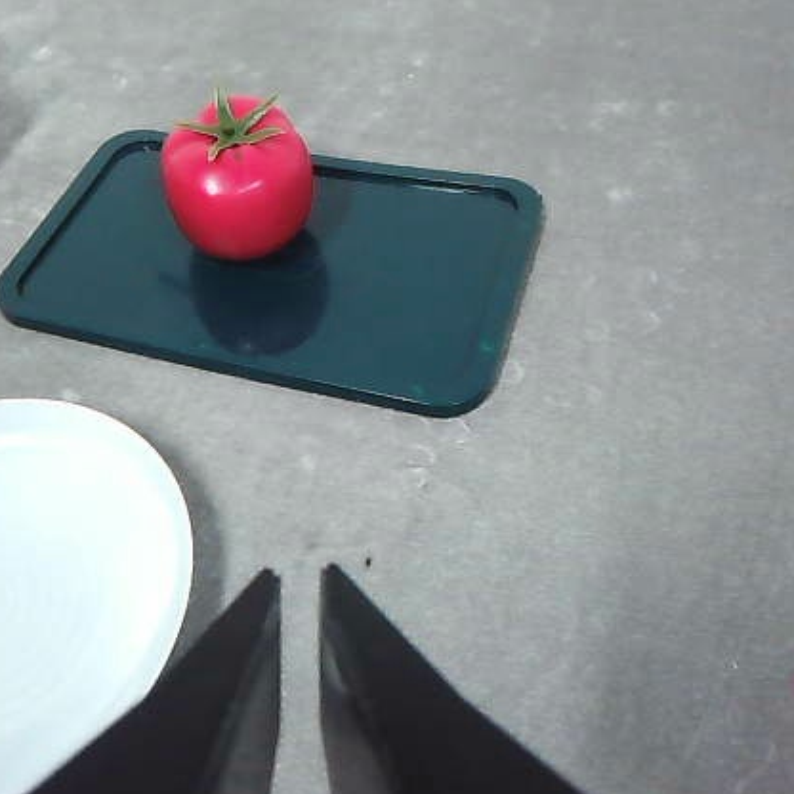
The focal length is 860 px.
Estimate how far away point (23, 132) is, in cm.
55.8
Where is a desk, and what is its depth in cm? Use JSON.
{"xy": [661, 510], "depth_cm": 34.6}
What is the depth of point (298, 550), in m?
0.351
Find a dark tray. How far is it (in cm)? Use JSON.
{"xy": [397, 315], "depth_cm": 42.0}
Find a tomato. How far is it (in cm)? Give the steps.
Pixel: (239, 178)
Edge pixels: (192, 120), (289, 241)
Apparent span = √((289 − 192)² + (241 − 120)²) = 155 px
True span ≈ 7.7 cm
Depth = focal length × true span ÷ apparent span = 860 × 7.7 ÷ 155 = 42.7 cm
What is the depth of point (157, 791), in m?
0.071
